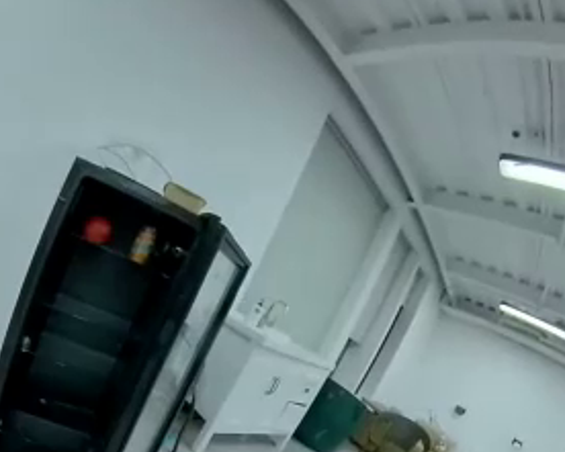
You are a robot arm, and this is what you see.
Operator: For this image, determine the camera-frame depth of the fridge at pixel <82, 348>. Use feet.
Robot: Roughly 3 ft
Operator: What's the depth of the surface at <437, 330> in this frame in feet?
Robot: Roughly 18 ft
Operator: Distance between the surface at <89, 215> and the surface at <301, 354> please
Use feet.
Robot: Roughly 5 ft
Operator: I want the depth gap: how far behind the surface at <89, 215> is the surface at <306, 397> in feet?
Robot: Roughly 4 ft
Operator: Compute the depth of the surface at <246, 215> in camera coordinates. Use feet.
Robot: Roughly 6 ft
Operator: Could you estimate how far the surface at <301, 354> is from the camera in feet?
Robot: Roughly 6 ft
